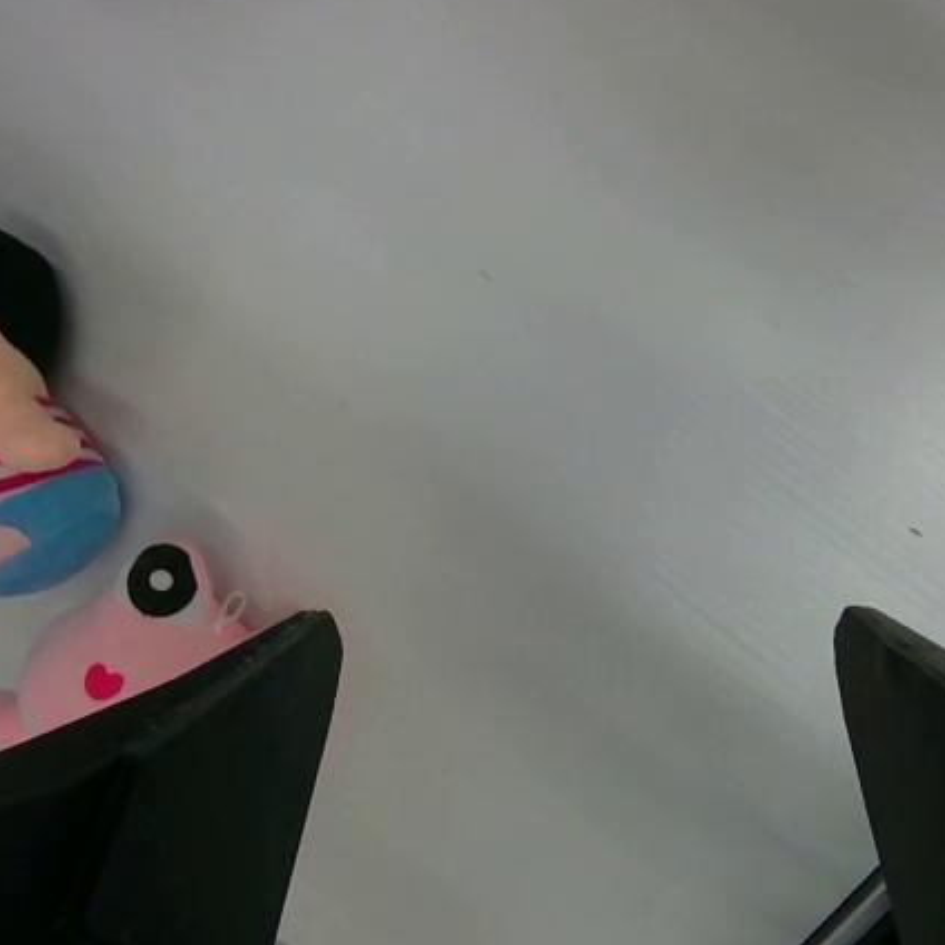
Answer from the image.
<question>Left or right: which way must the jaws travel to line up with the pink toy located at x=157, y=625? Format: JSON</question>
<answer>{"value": "left"}</answer>
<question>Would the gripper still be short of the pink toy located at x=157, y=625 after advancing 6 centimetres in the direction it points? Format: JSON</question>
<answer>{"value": true}</answer>
